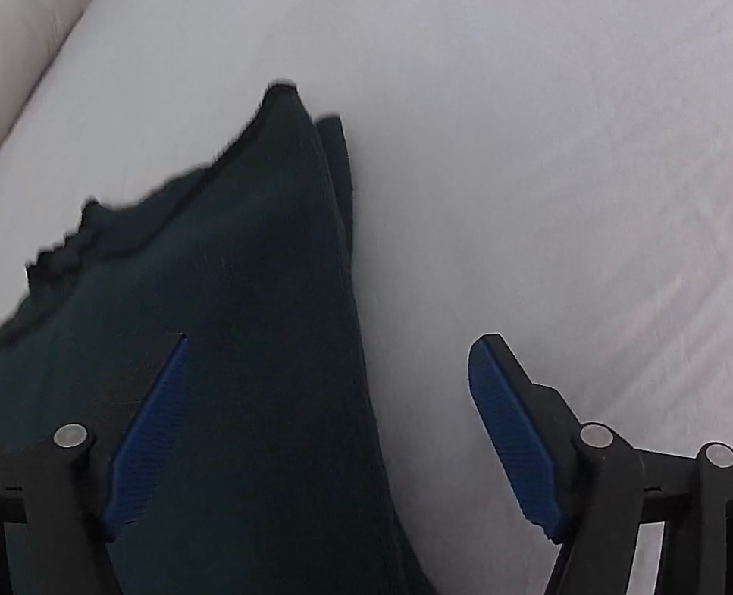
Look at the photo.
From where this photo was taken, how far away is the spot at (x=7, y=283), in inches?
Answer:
about 17.6 inches
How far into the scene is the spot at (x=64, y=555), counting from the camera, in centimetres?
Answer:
about 5.0 centimetres
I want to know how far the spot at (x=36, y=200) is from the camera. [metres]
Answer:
about 0.495 metres
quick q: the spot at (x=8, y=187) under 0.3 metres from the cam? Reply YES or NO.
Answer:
NO
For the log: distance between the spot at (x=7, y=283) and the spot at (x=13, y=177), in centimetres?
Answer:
about 30.5 centimetres
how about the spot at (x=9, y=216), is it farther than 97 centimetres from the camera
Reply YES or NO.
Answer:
NO
